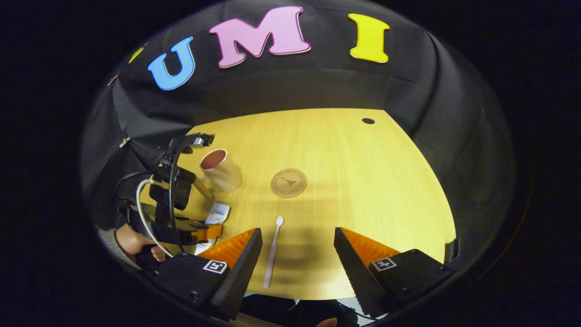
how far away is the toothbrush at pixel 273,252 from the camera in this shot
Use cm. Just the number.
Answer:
22.8
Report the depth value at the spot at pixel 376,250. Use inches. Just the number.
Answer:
3.3
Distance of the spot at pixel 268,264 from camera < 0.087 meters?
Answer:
Nope.
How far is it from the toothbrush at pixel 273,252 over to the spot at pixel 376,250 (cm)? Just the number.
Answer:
20.3
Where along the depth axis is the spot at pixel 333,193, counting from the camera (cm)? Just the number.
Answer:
30.3
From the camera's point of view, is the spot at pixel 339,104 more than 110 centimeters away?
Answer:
Nope.
